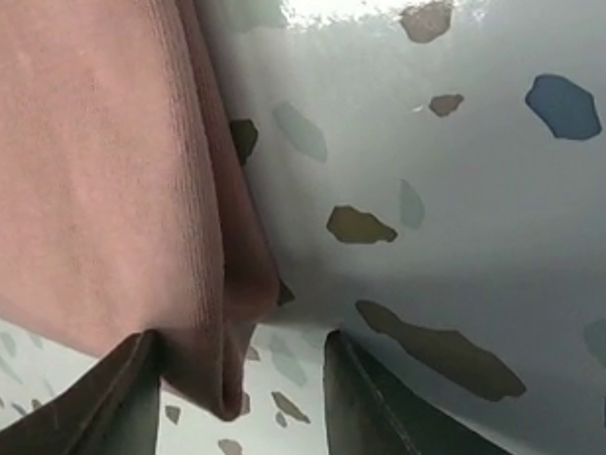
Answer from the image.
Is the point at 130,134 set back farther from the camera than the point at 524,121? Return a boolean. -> true
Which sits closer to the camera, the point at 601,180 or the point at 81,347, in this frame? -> It's the point at 601,180.
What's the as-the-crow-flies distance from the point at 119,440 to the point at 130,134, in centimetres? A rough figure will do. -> My estimate is 5 centimetres.
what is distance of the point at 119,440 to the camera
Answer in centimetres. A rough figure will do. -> It's roughly 10 centimetres from the lens.
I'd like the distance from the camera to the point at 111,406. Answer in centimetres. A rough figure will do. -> Maybe 10 centimetres.
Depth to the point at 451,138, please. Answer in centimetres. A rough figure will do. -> 11 centimetres, roughly.
